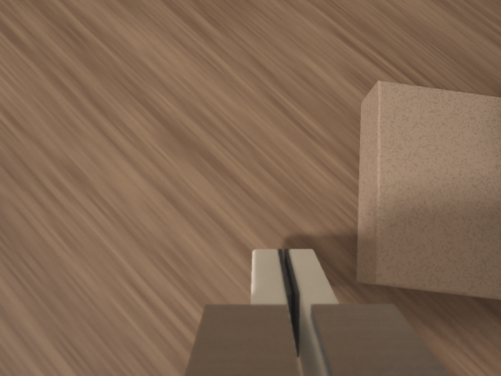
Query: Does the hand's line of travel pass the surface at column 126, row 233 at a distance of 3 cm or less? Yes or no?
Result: no
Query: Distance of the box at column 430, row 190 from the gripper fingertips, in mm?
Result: Roughly 67 mm.
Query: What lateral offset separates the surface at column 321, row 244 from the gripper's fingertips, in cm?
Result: Roughly 1.8 cm to the right.
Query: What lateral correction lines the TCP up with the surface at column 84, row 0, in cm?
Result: I'd say 10.1 cm to the left.
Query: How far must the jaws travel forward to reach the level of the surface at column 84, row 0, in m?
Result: It's 0.061 m.
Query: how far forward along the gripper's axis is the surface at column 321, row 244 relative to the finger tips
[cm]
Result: Around 1.5 cm to go.
